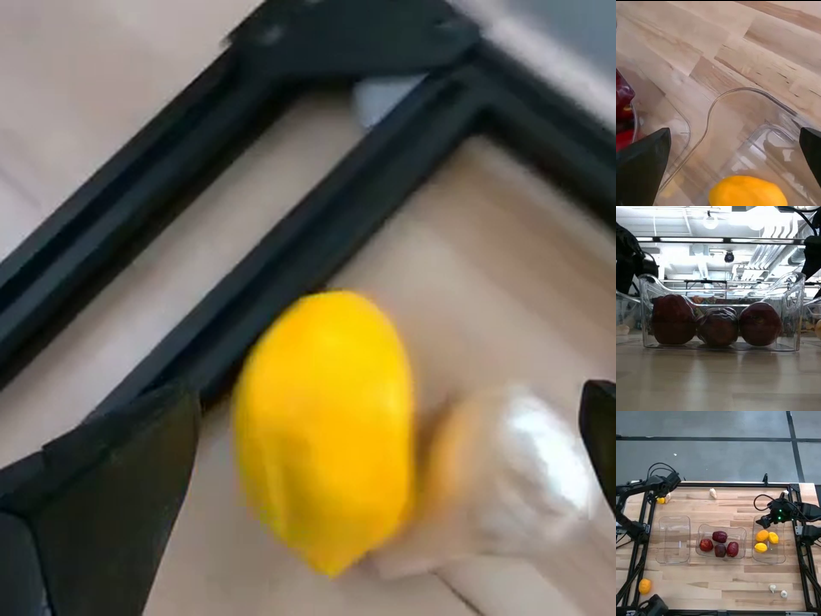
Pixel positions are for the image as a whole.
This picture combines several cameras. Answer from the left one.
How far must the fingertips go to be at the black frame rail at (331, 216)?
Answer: roughly 7.6 cm
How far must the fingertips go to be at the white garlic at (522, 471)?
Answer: roughly 4.4 cm
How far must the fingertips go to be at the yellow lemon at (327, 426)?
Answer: roughly 2.4 cm
